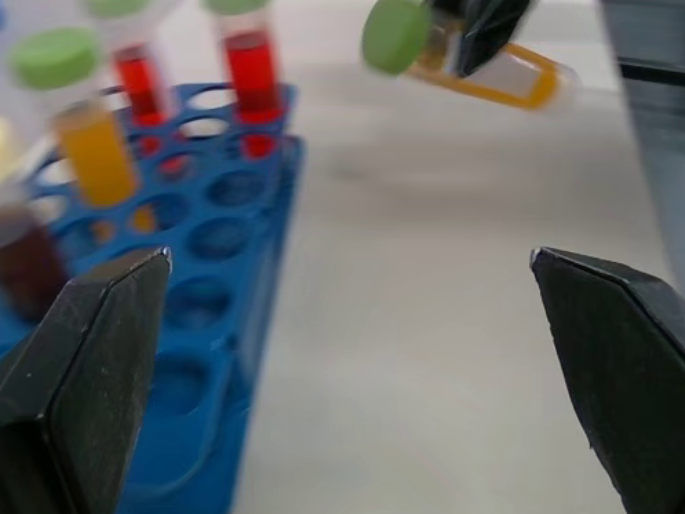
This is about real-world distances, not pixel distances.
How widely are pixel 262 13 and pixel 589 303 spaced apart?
0.708 ft

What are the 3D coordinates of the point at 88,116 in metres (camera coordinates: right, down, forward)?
(-0.105, -0.058, 0.218)

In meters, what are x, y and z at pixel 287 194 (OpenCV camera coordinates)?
(-0.029, -0.033, 0.285)

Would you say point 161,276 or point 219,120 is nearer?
point 161,276

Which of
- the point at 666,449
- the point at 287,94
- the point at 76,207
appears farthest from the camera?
the point at 287,94

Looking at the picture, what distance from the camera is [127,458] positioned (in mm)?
78

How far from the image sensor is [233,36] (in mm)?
255

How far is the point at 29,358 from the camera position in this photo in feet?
0.204

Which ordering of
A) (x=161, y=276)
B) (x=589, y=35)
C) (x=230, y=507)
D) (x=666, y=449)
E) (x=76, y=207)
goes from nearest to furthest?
1. (x=666, y=449)
2. (x=161, y=276)
3. (x=230, y=507)
4. (x=76, y=207)
5. (x=589, y=35)

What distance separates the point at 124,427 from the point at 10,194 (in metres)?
0.125

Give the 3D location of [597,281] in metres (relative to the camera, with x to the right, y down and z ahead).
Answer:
(0.038, 0.004, 0.083)

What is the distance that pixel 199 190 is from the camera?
0.819 ft

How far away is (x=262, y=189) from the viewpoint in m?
0.255

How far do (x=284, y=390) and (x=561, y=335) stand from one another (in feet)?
0.499

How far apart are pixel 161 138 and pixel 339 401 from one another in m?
0.166

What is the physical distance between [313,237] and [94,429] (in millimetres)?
230

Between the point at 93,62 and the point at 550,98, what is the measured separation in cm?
23.8

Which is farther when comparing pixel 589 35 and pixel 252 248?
pixel 589 35

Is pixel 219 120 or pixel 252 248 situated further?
pixel 219 120

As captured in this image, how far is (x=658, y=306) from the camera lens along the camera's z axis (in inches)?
2.93

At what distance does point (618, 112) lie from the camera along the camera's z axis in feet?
1.185

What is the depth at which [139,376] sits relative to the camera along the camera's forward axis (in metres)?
0.084

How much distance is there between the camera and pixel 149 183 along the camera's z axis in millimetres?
257
